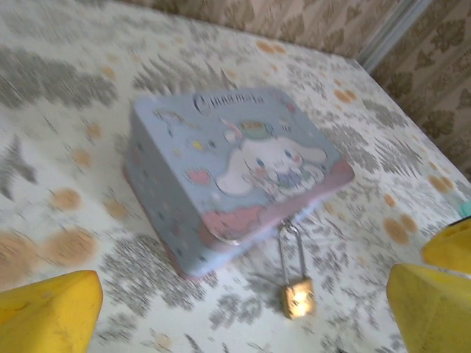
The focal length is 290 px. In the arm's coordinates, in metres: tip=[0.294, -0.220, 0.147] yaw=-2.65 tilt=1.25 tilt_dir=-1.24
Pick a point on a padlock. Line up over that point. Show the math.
Padlock: pixel (298, 301)
Spot straight below the gripper: below the picture
Error right in the picture: about 0.101 m
Error up in the picture: about 0.045 m
Picture right, in the arm's axes = (cos(yaw), sin(yaw)) = (cos(-2.65), sin(-2.65)) = (-0.882, -0.472)
Picture up, in the arm's axes = (-sin(yaw), cos(yaw)) = (0.472, -0.882)
Move = error right * picture right + error up * picture up = 0.101 * (-0.882, -0.472) + 0.045 * (0.472, -0.882) = (-0.068, -0.087) m
New position = tip + move = (0.294, -0.220) + (-0.068, -0.087) = (0.226, -0.307) m
Distance to move = sqrt((-0.068)^2 + (-0.087)^2) = 0.110 m
Lined up to begin with (within 0.02 m)? 0.110 >= 0.02, so no
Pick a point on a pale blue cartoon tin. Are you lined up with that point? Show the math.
Pale blue cartoon tin: pixel (221, 165)
Spot straight below the gripper: below the picture
Error right in the picture: about 0.008 m
Error up in the picture: about 0.107 m
Picture right, in the arm's axes = (cos(yaw), sin(yaw)) = (cos(-2.65), sin(-2.65)) = (-0.882, -0.472)
Picture up, in the arm's axes = (-sin(yaw), cos(yaw)) = (0.472, -0.882)
Move = error right * picture right + error up * picture up = 0.008 * (-0.882, -0.472) + 0.107 * (0.472, -0.882) = (0.043, -0.098) m
New position = tip + move = (0.294, -0.220) + (0.043, -0.098) = (0.337, -0.318) m
Distance to move = sqrt(0.043^2 + (-0.098)^2) = 0.107 m
Lined up (within 0.02 m)? 0.107 >= 0.02, so no
